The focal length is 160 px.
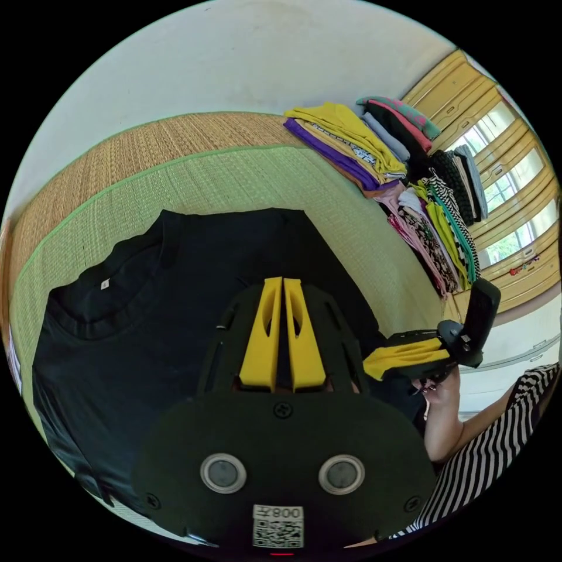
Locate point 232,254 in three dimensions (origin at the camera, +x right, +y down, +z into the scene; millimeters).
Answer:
(-67, -42, 209)

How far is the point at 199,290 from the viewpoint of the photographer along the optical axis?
18.2cm

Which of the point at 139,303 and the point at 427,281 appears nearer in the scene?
the point at 139,303

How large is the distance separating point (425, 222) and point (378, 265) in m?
0.278

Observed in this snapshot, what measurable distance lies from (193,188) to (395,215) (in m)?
0.557

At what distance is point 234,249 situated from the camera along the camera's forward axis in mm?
213

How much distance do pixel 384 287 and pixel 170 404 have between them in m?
0.421

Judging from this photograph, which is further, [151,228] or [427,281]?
[427,281]

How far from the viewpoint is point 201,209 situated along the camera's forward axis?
0.720ft

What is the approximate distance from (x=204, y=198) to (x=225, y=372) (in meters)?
0.263

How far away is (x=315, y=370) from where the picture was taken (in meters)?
0.065

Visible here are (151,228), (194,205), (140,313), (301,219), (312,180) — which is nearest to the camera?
(140,313)

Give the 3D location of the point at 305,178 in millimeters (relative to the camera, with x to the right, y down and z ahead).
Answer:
(54, -253, 337)

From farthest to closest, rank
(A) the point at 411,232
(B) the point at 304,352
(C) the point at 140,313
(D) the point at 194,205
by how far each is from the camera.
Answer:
(A) the point at 411,232 > (D) the point at 194,205 > (C) the point at 140,313 > (B) the point at 304,352

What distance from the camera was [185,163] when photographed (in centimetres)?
22.8

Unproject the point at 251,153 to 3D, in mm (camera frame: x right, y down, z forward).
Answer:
(-71, -302, 299)

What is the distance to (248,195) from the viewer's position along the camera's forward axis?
0.261 meters

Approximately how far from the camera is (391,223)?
0.432m

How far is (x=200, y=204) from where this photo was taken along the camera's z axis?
0.725ft

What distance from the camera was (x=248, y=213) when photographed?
237 mm

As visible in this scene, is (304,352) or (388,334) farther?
(388,334)

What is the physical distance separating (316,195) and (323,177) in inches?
3.73

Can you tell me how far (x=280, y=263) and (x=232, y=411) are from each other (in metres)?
0.197
